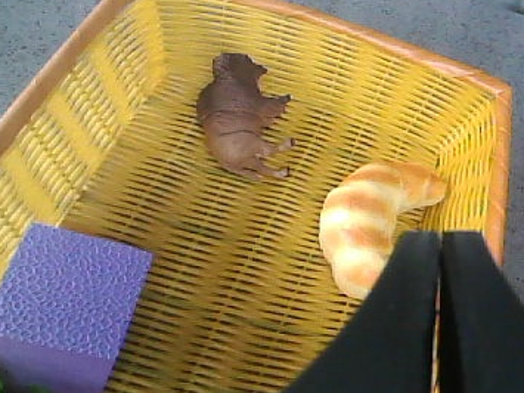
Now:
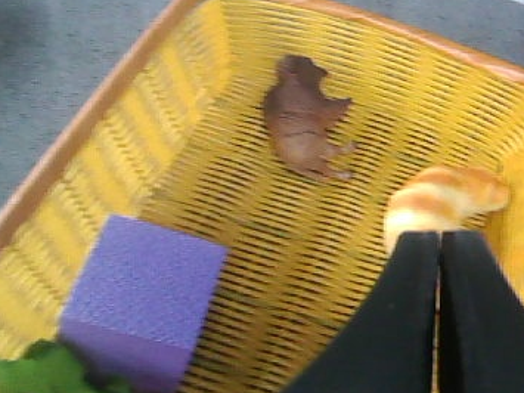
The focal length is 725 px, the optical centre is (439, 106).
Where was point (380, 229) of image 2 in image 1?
[316, 227]
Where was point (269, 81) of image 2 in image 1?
[205, 78]
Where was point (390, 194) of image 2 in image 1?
[327, 191]
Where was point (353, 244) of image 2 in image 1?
[288, 243]
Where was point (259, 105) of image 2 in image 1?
[193, 103]
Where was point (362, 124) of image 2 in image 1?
[300, 121]
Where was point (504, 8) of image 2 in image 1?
[448, 1]
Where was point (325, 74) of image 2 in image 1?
[263, 71]
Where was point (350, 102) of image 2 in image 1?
[289, 99]
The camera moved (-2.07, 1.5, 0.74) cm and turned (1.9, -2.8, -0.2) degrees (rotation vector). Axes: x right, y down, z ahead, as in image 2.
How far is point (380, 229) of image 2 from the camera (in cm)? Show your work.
Match in image 1: (316, 227)
Lens distortion: small
Corrected for the turn = (316, 227) rotated by (-1.9, 2.8, 0.2) degrees = (351, 251)
Parallax in x = 351 - 380 = -29 px
Pixels from centre = 351 - 439 = -88 px
Depth = (focal length * move right - pixels from centre * move ahead) / parallax = (725 * (-2.07) - (-88) * 0.74) / (-29) = (-1500.75 - (-65.12)) / (-29) = -1435.63 / (-29) = 49.5 cm
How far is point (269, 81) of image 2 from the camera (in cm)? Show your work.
Match in image 1: (205, 78)
Lens distortion: small
Corrected for the turn = (205, 78) rotated by (-1.9, 2.8, 0.2) degrees = (244, 102)
Parallax in x = 244 - 269 = -25 px
Pixels from centre = 244 - 439 = -195 px
Depth = (focal length * move right - pixels from centre * move ahead) / parallax = (725 * (-2.07) - (-195) * 0.74) / (-25) = (-1500.75 - (-144.3)) / (-25) = -1356.45 / (-25) = 54.3 cm
